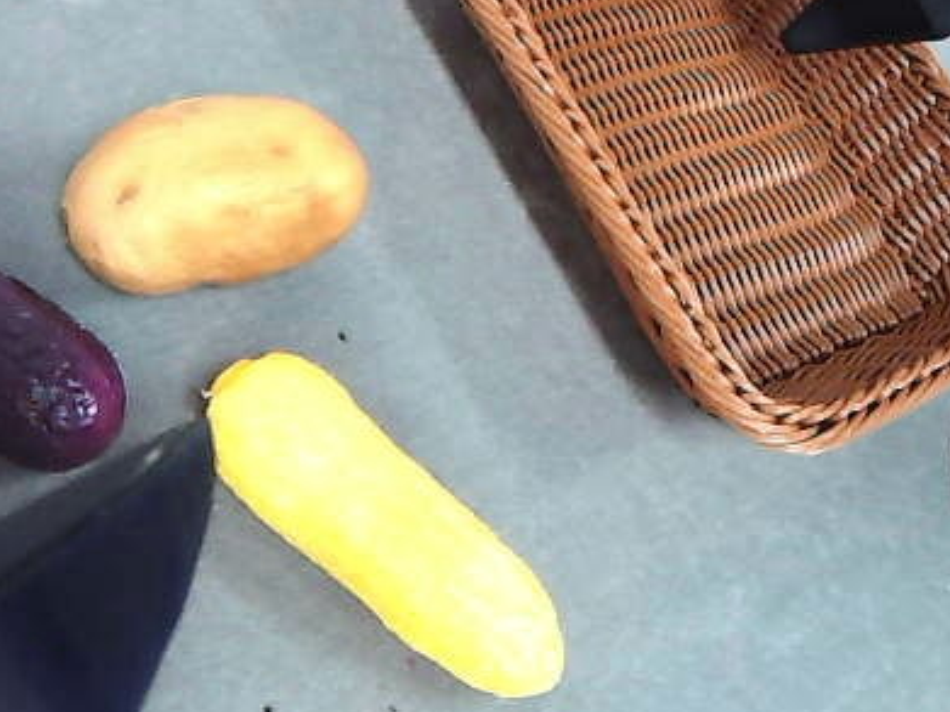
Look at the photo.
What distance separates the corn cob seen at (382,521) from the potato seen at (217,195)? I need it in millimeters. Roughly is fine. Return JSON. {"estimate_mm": 113}
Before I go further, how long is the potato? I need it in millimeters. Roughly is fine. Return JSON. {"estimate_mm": 95}
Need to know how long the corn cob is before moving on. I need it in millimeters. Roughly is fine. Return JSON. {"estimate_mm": 137}
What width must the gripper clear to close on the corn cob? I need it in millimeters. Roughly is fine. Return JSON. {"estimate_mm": 40}
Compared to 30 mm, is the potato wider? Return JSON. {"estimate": true}
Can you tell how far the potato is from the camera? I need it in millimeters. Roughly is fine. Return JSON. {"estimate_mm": 346}
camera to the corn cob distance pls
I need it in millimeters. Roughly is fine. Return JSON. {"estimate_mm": 322}
